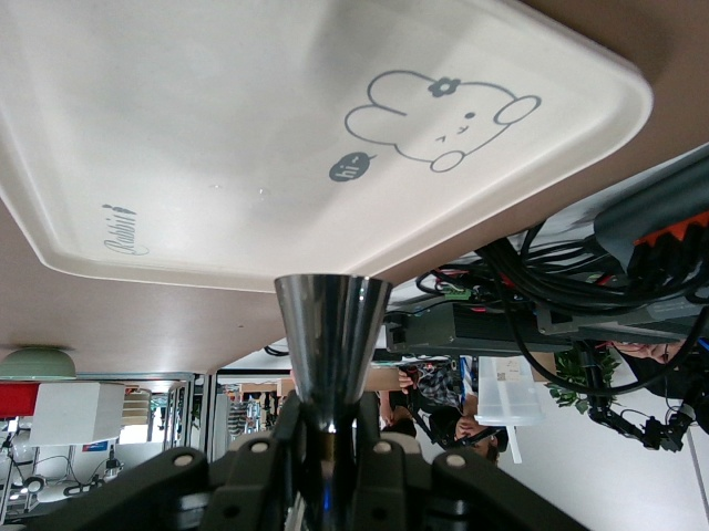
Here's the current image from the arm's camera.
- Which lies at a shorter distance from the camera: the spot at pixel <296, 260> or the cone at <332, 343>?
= cone at <332, 343>
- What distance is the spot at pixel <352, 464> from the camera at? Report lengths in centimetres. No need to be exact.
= 13
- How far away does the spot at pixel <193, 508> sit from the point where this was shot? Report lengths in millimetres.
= 107
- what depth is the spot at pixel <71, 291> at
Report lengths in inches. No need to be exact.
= 16
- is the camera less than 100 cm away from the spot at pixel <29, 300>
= yes
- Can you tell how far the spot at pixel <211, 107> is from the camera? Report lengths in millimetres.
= 154
